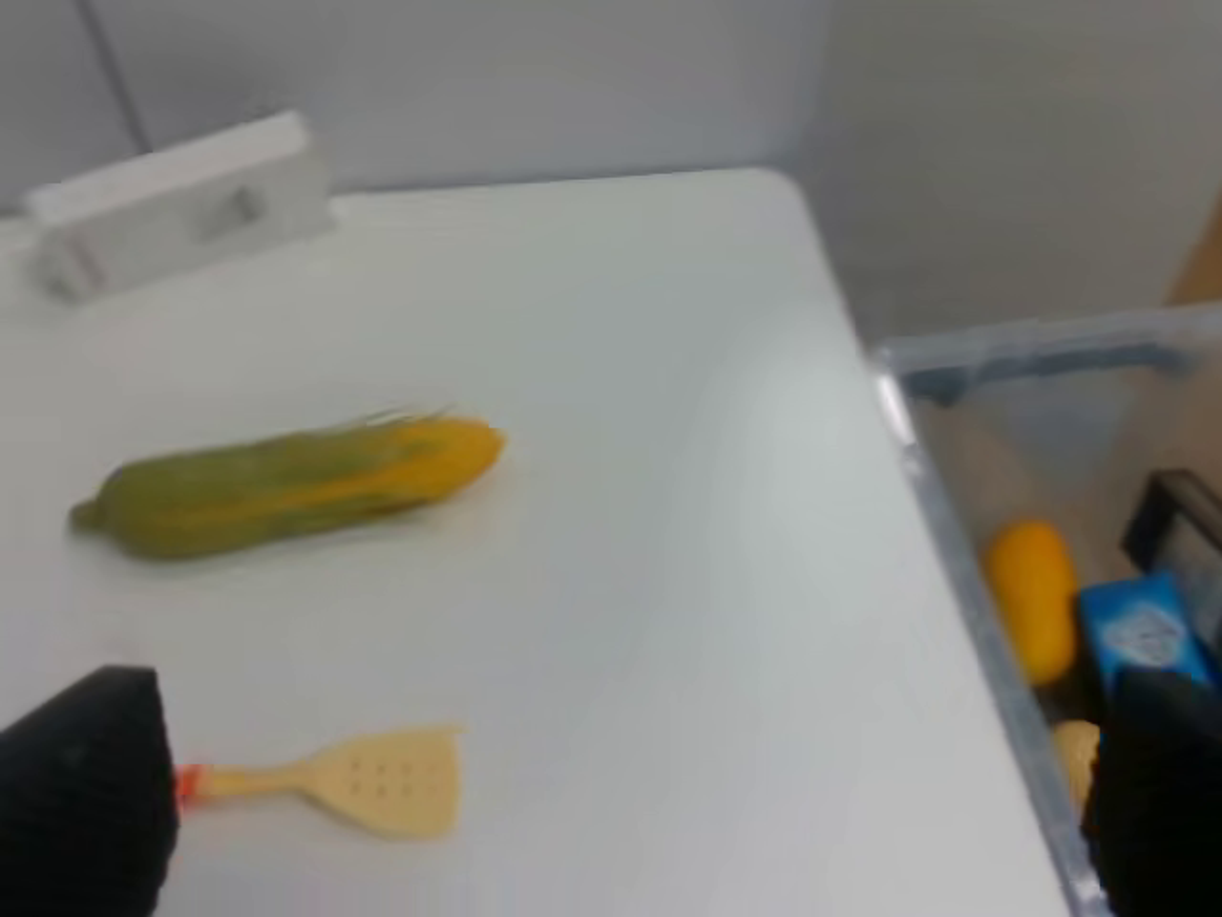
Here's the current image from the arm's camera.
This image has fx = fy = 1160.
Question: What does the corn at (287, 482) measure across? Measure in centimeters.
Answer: 4.8 cm.

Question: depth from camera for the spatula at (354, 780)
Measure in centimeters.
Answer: 50.1 cm.

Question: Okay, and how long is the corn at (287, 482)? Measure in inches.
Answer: 8.2 in.

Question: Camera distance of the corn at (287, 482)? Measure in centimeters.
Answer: 54.7 cm.

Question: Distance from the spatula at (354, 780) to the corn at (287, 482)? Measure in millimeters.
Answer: 141 mm.

